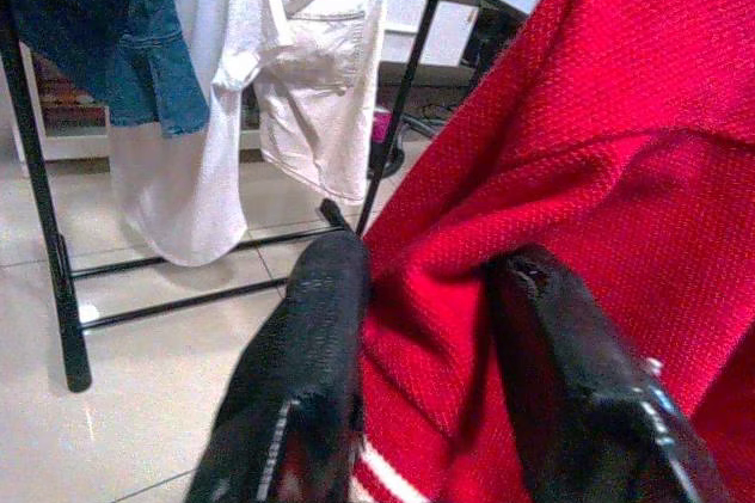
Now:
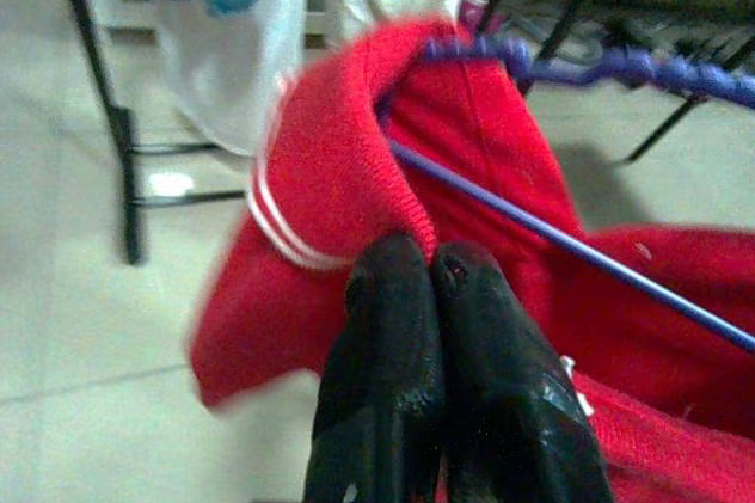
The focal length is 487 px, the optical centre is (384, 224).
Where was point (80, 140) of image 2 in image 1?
[10, 273]
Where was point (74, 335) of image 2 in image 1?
[12, 481]
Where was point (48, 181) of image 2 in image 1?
out of view
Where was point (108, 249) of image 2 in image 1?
[48, 379]
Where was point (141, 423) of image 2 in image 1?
out of view
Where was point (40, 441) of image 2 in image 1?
out of view
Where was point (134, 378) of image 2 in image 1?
out of view
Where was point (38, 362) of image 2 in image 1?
out of view
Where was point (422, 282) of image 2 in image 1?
on the gripper
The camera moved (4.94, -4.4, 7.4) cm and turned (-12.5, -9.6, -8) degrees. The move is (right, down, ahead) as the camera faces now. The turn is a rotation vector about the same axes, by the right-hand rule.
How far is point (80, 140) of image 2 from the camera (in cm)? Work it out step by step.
Same point in image 1: (10, 273)
Lens distortion: small
With the camera's turn undone = (10, 273) rotated by (12.5, 9.6, 8) degrees = (126, 124)
Shift in x = 126 - 80 = 46 px
Pixels from centre = 126 - 384 = -258 px
Depth = (focal length * move right - pixels from centre * move ahead) / shift = (487 * 4.94 - (-258) * 7.4) / 46 = (2405.78 - (-1909.2)) / 46 = 4314.98 / 46 = 93.8 cm
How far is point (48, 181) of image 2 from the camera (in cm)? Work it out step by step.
Same point in image 1: out of view, so can't triangulate
Depth: about 86.7 cm
